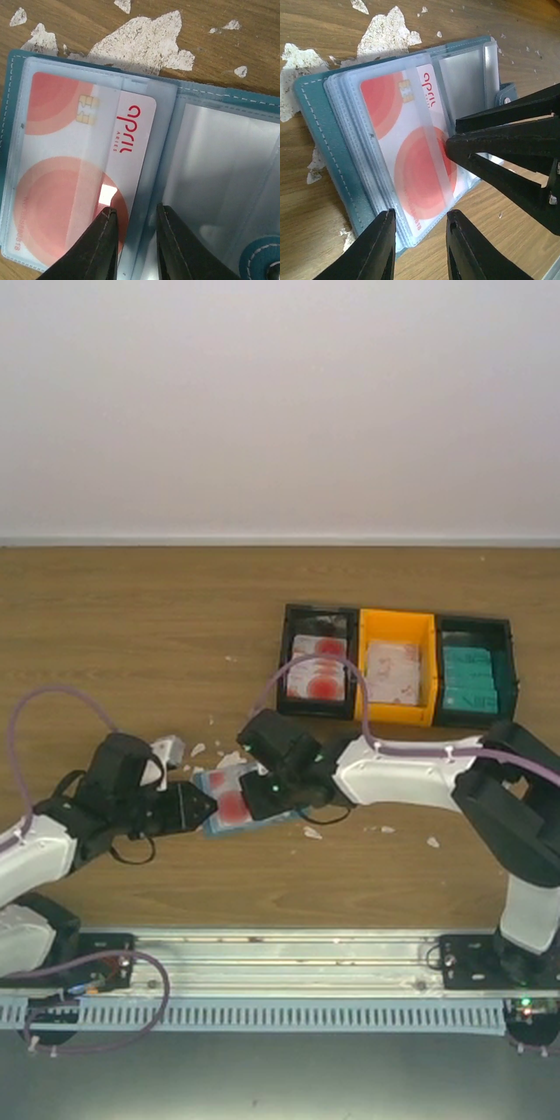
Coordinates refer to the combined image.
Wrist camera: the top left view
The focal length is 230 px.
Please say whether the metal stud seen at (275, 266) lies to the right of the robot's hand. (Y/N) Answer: Y.
